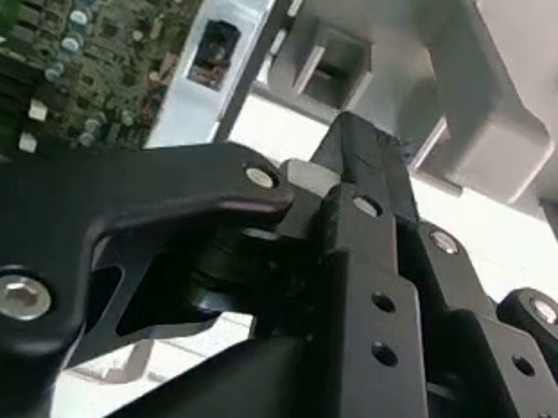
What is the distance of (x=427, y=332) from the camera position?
108mm

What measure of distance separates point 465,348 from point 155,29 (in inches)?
11.12

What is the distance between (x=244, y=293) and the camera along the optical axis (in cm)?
11.1

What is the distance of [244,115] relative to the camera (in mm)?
390

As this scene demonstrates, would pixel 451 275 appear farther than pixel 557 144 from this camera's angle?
No

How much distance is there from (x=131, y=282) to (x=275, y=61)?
0.922 feet

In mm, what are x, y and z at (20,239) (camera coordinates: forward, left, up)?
(79, 28, -3)

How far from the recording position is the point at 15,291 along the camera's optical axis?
0.074 m

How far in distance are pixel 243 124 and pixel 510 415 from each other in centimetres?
32.2

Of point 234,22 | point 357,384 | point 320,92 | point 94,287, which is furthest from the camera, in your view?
point 320,92

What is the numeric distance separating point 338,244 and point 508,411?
0.034 m

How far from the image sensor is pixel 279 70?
369 millimetres

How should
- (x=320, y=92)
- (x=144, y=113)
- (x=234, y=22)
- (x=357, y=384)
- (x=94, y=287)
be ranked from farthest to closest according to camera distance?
(x=144, y=113) → (x=320, y=92) → (x=234, y=22) → (x=94, y=287) → (x=357, y=384)

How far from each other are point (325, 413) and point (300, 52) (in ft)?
1.008

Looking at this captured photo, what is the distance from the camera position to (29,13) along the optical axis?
1.126 ft

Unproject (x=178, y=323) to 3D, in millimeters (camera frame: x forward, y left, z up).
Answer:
(110, 15, -18)

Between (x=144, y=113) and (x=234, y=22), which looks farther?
(x=144, y=113)

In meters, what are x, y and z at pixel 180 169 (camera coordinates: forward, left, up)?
(0.106, 0.014, 0.006)

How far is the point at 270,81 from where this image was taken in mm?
374

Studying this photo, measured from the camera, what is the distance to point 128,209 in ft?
0.302

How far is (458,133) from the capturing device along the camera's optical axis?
239mm

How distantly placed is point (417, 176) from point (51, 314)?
0.297m
